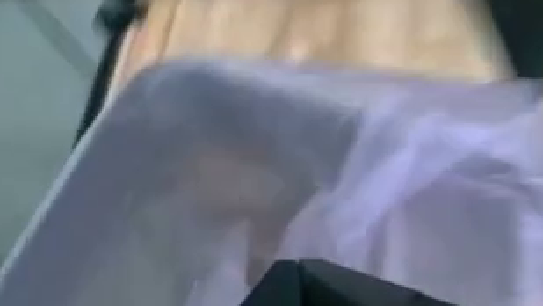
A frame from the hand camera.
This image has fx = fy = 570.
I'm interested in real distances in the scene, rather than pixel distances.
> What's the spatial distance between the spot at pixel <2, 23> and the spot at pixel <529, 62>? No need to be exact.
1.9 m.
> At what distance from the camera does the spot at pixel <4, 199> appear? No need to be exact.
1.5 m.
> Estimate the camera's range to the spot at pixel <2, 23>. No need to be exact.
1.8 m.
